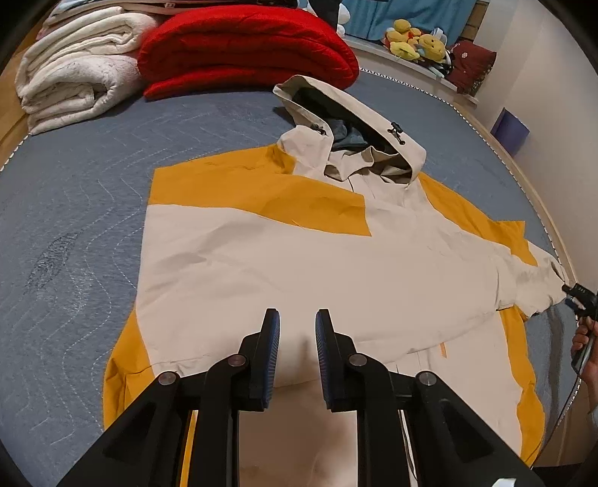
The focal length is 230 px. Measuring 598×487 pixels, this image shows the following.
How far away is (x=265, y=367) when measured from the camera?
77 mm

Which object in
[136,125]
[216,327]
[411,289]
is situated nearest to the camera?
[216,327]

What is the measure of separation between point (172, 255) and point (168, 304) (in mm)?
51

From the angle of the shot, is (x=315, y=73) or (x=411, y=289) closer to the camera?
(x=411, y=289)

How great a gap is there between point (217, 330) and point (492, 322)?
38.4 centimetres

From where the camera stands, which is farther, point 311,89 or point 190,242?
point 311,89

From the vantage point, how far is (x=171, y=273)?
0.202m

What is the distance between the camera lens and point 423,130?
0.578 m

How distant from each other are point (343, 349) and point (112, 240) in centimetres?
30.4

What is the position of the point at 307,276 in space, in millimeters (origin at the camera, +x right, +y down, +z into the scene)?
(9, 34, 234)

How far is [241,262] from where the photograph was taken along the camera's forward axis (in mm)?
224

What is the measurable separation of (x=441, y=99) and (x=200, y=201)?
1.363 metres

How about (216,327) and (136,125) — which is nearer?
(216,327)

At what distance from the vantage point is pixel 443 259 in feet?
0.990

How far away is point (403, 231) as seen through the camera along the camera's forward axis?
30.2 cm

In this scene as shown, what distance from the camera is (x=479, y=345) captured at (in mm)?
231

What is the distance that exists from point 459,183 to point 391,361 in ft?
1.531

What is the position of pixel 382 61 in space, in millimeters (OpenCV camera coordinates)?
(402, -888, 818)

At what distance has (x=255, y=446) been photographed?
5.39 inches

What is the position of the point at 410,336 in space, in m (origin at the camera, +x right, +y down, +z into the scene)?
(0.123, 0.101, 0.223)

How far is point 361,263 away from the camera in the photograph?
10.17 inches

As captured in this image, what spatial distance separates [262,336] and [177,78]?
646 millimetres

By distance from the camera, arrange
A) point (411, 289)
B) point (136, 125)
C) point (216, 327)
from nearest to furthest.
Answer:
point (216, 327) < point (411, 289) < point (136, 125)
